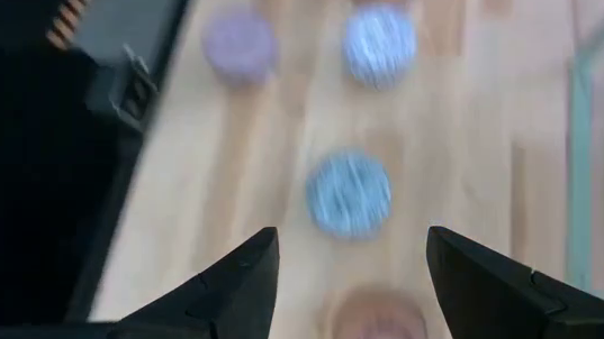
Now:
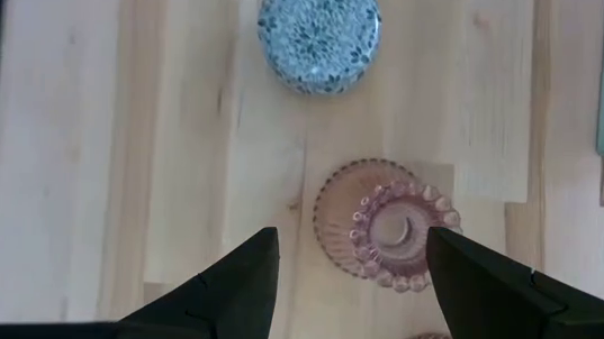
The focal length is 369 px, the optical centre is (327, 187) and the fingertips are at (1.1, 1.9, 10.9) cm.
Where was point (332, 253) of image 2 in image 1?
out of view
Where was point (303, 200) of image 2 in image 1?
[326, 321]
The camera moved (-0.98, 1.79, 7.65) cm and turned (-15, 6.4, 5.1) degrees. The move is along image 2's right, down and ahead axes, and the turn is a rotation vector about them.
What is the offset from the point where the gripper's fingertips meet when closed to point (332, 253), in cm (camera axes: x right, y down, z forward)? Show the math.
Same point in image 1: out of view, so can't triangulate
Estimated depth ~ 21.5 cm
Right of the camera = (x - centre x) * depth / focal length = (332 - 327) * 21.5 / 369 = 0.3 cm
Down from the camera = (y - centre y) * depth / focal length = (253 - 187) * 21.5 / 369 = 3.8 cm
Offset = (right, down, depth) - fingertips = (0.3, 3.8, 21.5) - (1.1, 1.9, 10.9) = (-0.8, 1.9, 10.6) cm
Would the fingertips close on that exact spot? no
